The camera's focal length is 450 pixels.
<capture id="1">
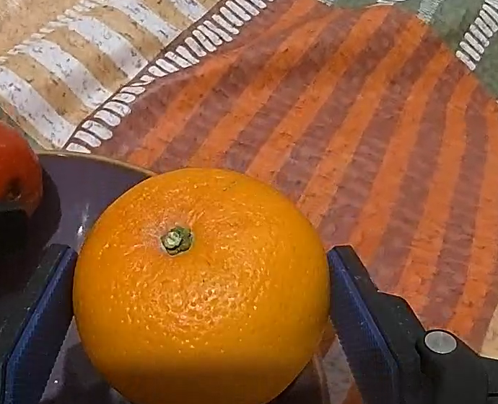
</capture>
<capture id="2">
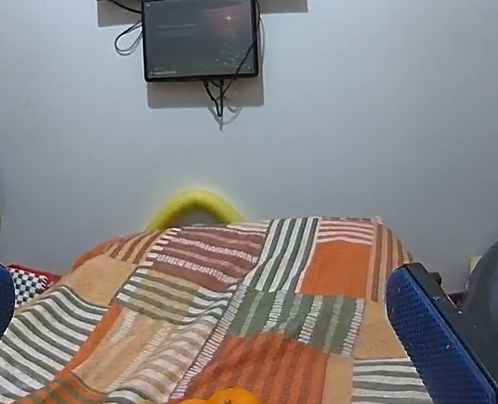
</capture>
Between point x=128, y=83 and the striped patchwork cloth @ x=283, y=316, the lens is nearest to the striped patchwork cloth @ x=283, y=316.
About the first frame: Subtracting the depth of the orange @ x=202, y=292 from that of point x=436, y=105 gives 5 inches.
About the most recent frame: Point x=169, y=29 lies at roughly 55 inches from the camera.
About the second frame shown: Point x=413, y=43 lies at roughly 56 inches from the camera.
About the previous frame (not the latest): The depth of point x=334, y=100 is 8 inches.
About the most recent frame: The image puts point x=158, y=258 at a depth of 32 inches.
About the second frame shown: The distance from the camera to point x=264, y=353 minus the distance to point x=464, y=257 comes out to -41 inches.
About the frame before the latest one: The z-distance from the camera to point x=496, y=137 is 8 inches.
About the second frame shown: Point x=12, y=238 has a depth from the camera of 68 inches.
